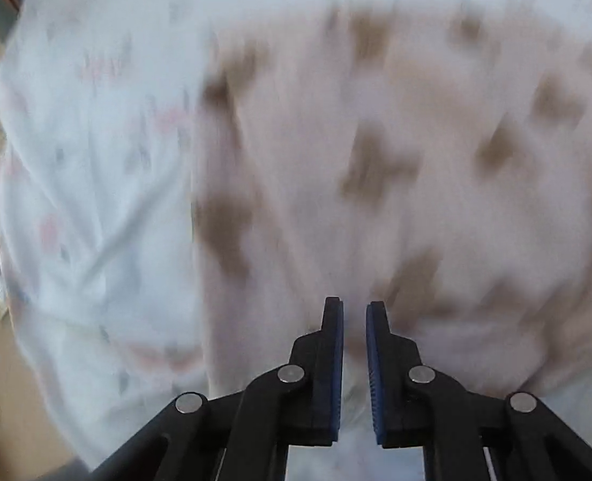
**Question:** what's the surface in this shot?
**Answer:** It's a white fabric with a faint pink and grey print, spread out under another cloth.

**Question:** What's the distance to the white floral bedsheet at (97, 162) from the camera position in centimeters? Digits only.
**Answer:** 18

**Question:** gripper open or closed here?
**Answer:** It's slightly open, with a narrow gap between the fingertips.

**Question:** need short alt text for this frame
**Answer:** Gripper above a pinkish cloth with brown patches

